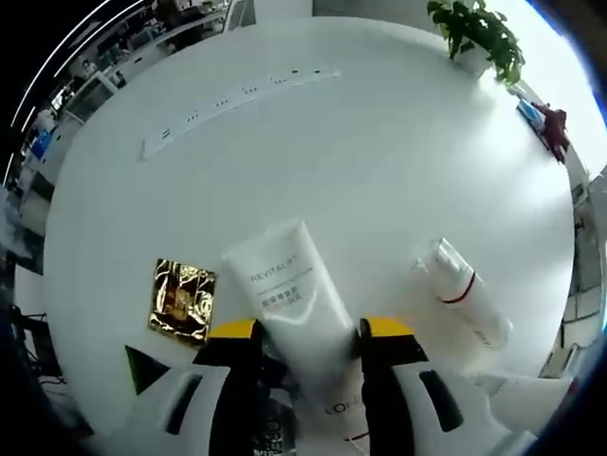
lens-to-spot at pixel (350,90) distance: 0.222 metres
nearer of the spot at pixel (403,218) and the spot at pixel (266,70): the spot at pixel (403,218)
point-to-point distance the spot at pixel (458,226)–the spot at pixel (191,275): 0.242 metres
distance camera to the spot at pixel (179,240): 0.151 metres
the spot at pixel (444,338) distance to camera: 0.120 metres
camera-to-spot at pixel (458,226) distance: 0.154 metres
